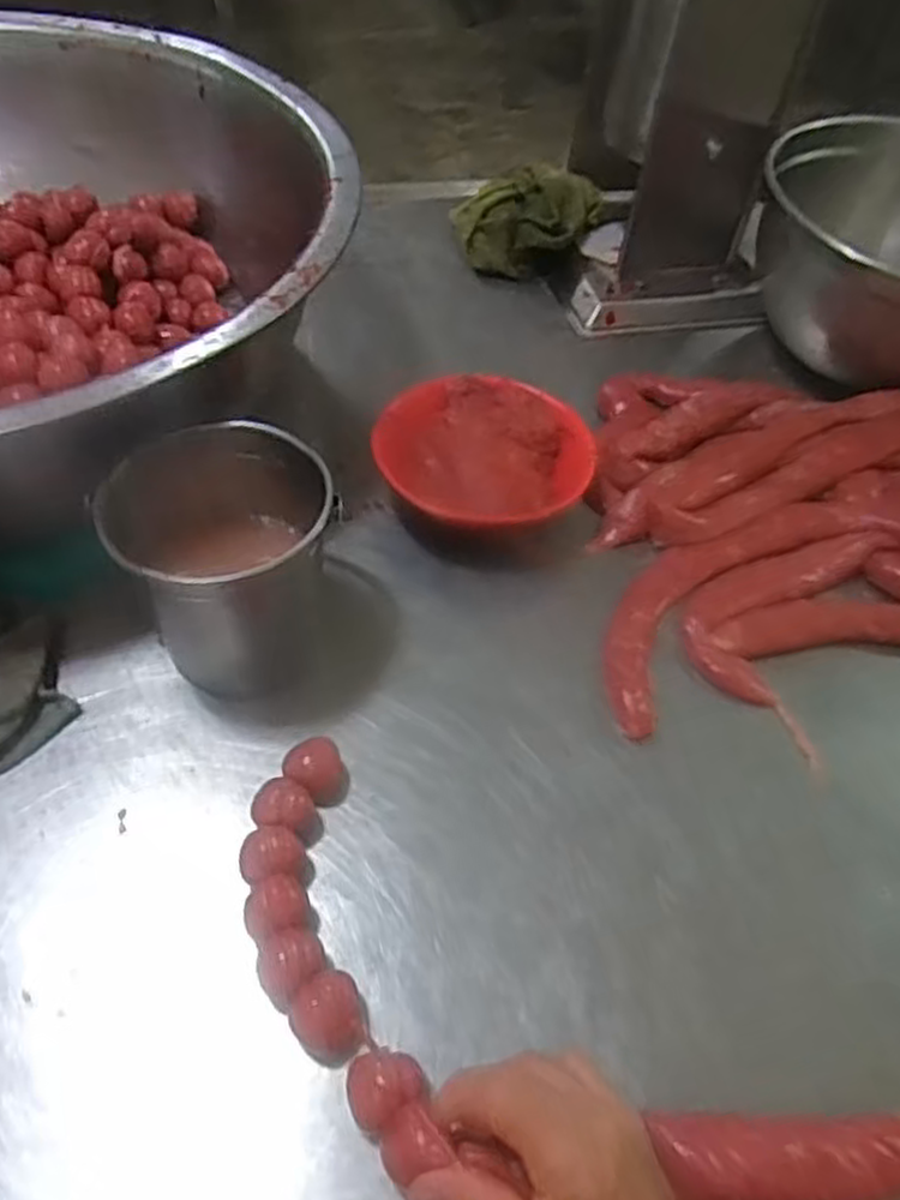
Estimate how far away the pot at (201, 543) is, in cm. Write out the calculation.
Endpoints: (220, 421), (220, 698)
True size ≈ 17.9 cm
Size in pixels = 698 - 421 = 277 px
Focal length ≈ 860 px
Distance from the camera = focal length · true size / size in pixels = 860 · 17.9 / 277 = 55.6 cm
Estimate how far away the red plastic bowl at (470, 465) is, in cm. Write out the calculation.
Endpoints: (371, 456), (599, 456)
True size ≈ 18.0 cm
Size in pixels = 599 - 371 = 228 px
Distance from the camera = focal length · true size / size in pixels = 860 · 18.0 / 228 = 67.9 cm
